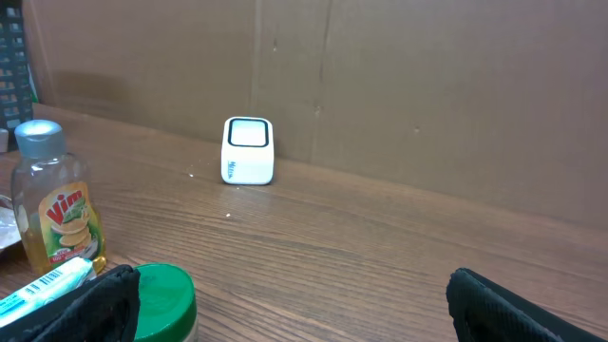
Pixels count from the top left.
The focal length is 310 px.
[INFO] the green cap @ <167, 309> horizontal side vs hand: left
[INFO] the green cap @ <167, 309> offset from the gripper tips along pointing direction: 3.0 inches
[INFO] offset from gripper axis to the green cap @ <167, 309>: left 3.5 inches; down 3.9 inches
